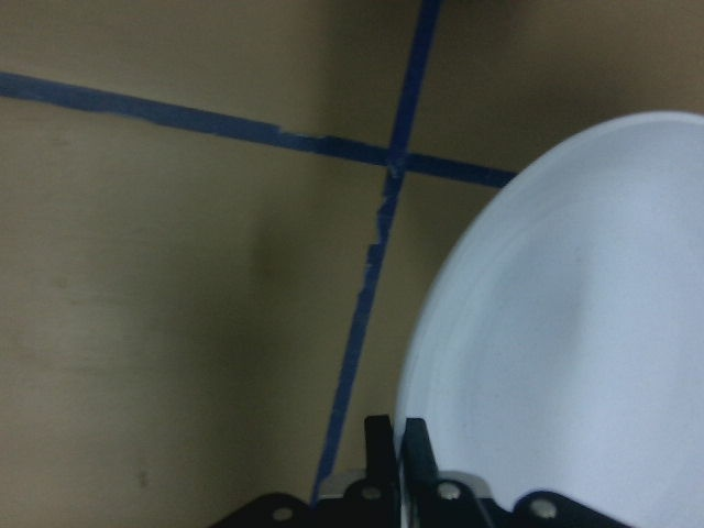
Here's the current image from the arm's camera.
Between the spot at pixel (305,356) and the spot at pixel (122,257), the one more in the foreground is the spot at pixel (122,257).
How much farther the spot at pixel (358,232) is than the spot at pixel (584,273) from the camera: 0.060m.
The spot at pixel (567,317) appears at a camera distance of 0.202m.
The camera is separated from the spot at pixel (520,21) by 0.253m.
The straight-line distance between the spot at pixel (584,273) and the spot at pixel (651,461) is 0.093m.
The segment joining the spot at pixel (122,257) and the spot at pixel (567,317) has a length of 0.194m.
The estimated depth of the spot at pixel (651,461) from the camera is 0.220m.
